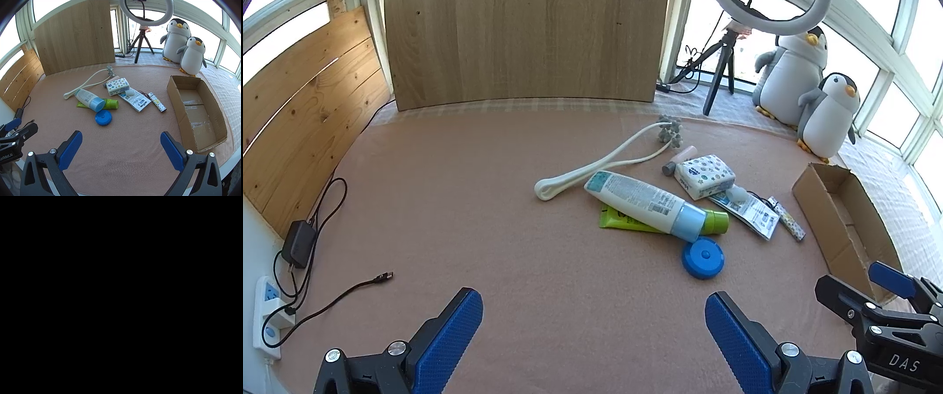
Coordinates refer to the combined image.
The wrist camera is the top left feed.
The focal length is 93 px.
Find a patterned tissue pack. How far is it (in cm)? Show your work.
Location: (118, 86)
Edges: (107, 90), (128, 82)
Size in pixels = √((128 - 107)² + (90 - 82)²) = 22 px
Actual size ≈ 7.6 cm
Depth = focal length × actual size / size in pixels = 93 × 7.6 / 22 = 32.1 cm
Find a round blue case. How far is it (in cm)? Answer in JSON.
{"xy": [103, 117], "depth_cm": 26.5}
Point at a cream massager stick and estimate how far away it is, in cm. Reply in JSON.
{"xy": [72, 92], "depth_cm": 33.9}
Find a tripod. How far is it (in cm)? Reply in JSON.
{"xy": [144, 30], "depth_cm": 36.1}
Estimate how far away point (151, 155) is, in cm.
20.2
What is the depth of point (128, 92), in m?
0.308
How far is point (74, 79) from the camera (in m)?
0.420
